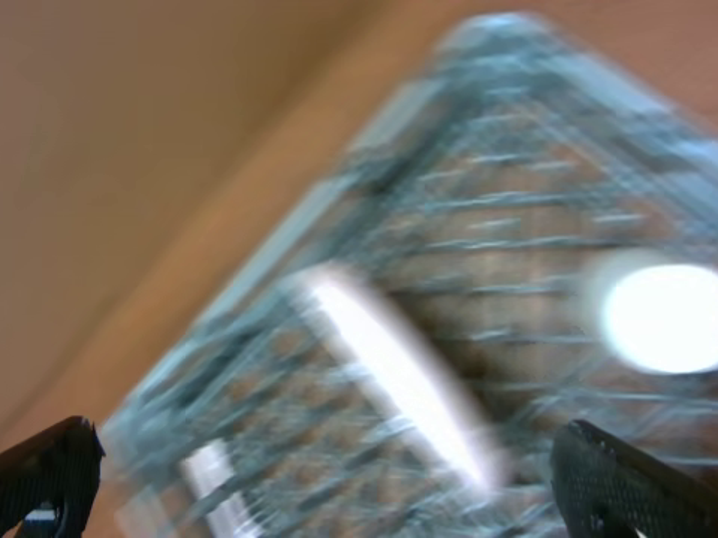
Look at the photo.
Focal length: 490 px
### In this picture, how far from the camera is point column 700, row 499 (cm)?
6.5 centimetres

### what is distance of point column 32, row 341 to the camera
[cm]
54.5 centimetres

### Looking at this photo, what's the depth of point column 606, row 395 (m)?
0.362 metres

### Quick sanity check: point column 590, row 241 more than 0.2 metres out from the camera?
yes

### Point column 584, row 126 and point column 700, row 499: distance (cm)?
38.4 centimetres

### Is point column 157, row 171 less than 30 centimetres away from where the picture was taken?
no

